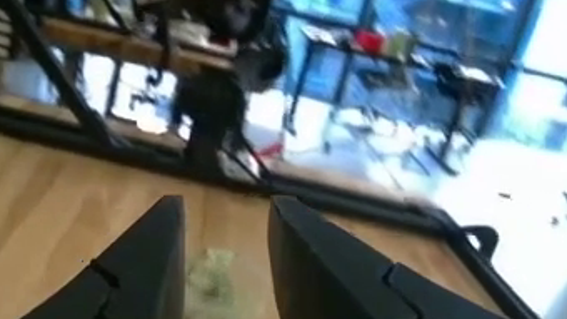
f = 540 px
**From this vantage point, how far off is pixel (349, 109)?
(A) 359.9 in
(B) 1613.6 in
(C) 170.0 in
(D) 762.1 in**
C

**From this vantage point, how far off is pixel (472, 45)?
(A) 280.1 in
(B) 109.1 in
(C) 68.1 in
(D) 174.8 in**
D

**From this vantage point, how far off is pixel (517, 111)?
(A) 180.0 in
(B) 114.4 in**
A

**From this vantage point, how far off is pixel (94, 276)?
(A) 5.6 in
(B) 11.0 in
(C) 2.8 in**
C

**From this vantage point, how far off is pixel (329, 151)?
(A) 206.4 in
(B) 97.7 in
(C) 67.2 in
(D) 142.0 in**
D

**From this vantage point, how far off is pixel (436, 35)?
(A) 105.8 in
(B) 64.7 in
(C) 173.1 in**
C

